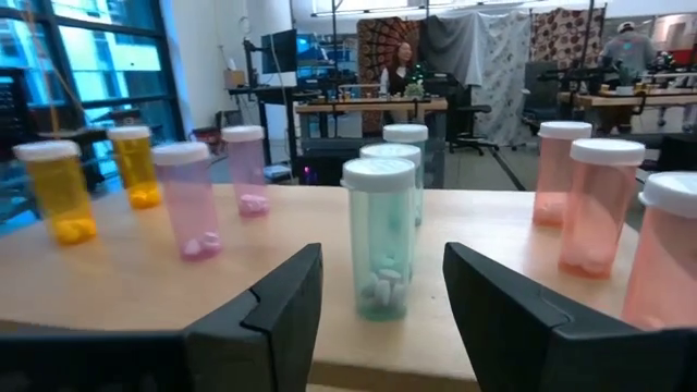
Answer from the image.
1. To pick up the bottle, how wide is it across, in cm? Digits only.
2.5
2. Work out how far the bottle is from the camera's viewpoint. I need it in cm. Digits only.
13.1
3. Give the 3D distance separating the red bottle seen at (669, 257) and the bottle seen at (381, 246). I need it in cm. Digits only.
8.7
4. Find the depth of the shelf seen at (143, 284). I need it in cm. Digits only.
17.4
